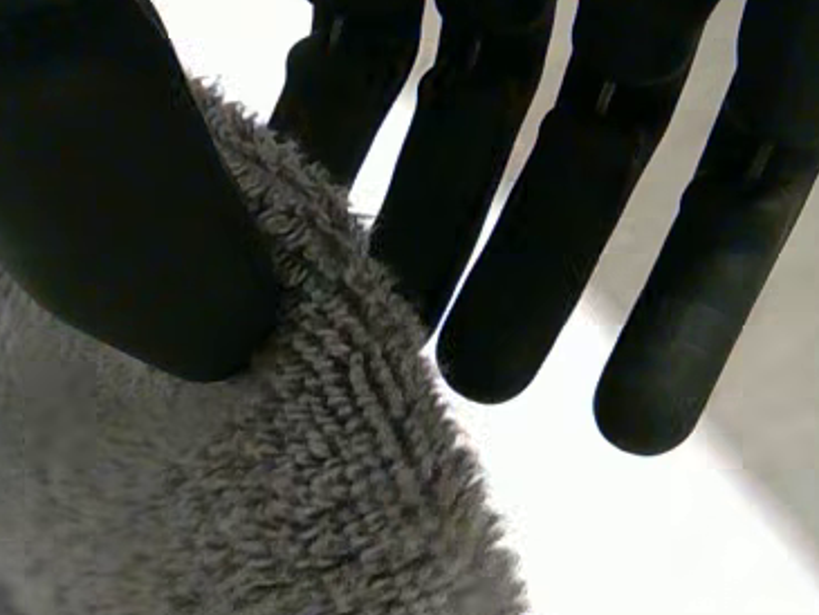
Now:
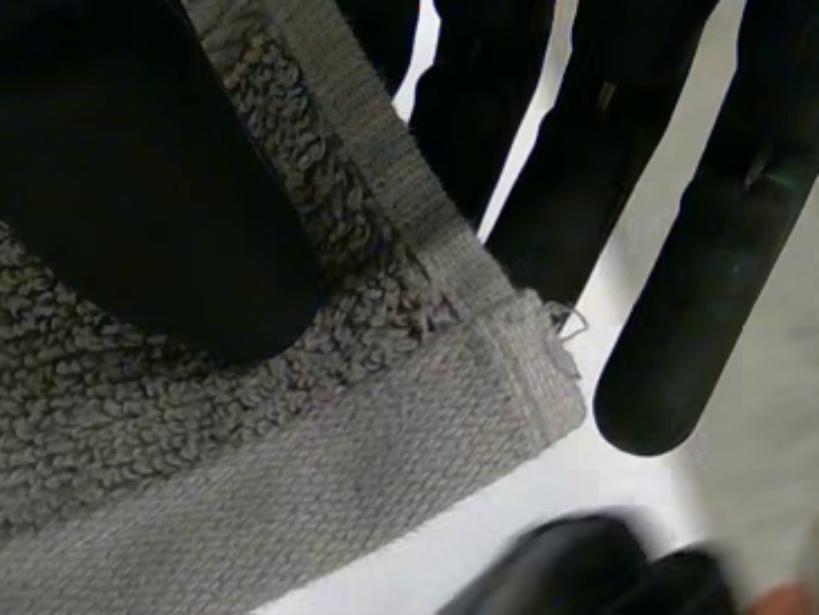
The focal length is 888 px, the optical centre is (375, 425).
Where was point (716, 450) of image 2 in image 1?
out of view
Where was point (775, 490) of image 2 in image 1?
out of view
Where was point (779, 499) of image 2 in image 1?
out of view
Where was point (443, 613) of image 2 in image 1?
out of view
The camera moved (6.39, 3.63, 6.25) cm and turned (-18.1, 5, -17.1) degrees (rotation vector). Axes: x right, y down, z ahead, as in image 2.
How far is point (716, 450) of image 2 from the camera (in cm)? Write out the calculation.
Match in image 1: out of view, so can't triangulate
Depth ≈ 59.9 cm
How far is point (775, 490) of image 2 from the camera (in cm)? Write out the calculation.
Match in image 1: out of view, so can't triangulate
Depth ≈ 58.6 cm
